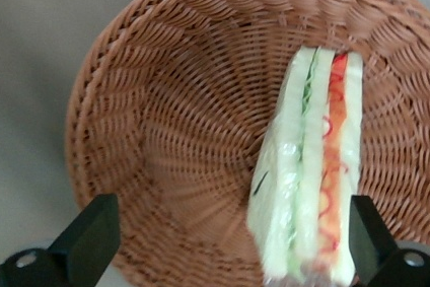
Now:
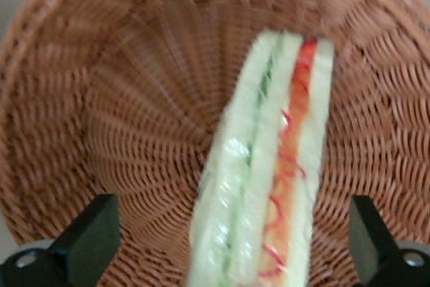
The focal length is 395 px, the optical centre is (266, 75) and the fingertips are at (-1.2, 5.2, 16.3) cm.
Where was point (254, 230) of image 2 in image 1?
[312, 215]
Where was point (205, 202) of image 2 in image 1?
[265, 196]
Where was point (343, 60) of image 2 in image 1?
[369, 68]
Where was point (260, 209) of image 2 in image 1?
[314, 198]
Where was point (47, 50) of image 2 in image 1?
[116, 74]
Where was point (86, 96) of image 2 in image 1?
[144, 111]
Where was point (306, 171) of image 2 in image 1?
[349, 166]
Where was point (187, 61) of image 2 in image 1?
[232, 75]
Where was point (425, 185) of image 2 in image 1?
out of view
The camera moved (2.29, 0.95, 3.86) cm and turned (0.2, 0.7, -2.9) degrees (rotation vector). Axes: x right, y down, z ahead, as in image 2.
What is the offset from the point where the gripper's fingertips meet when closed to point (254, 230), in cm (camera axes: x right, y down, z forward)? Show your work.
Same point in image 1: (312, 215)
Lens distortion: small
Corrected for the turn = (312, 215) rotated by (-0.2, -0.7, 2.9) degrees = (300, 218)
Shift in x = 300 − 254 = 46 px
Pixels from centre = 300 − 266 = 34 px
Depth = (focal length × move right − pixels from centre × move ahead) / shift = (395 × 2.29 − 34 × 3.86) / 46 = (904.55 − 131.24) / 46 = 773.31 / 46 = 16.8 cm
Right of the camera = (x − centre x) × depth / focal length = (254 − 266) × 16.8 / 395 = -0.5 cm
Down from the camera = (y − centre y) × depth / focal length = (230 − 75) × 16.8 / 395 = 6.6 cm
Offset = (right, down, depth) − fingertips = (-0.5, 6.6, 16.8) − (-1.2, 5.2, 16.3) = (0.7, 1.4, 0.5) cm
Between the fingers? maybe
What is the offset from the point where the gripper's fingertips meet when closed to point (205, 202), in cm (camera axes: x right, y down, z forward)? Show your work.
Same point in image 1: (265, 196)
Lens distortion: small
Corrected for the turn = (265, 196) rotated by (-0.2, -0.7, 2.9) degrees = (254, 197)
Shift in x = 254 − 205 = 49 px
Pixels from centre = 254 − 266 = -12 px
Depth = (focal length × move right − pixels from centre × move ahead) / shift = (395 × 2.29 − (-12) × 3.86) / 49 = (904.55 − (-46.32)) / 49 = 950.87 / 49 = 19.4 cm
Right of the camera = (x − centre x) × depth / focal length = (205 − 266) × 19.4 / 395 = -3.0 cm
Down from the camera = (y − centre y) × depth / focal length = (202 − 75) × 19.4 / 395 = 6.2 cm
Offset = (right, down, depth) − fingertips = (-3.0, 6.2, 19.4) − (-1.2, 5.2, 16.3) = (-1.8, 1.0, 3.1) cm
Between the fingers? no
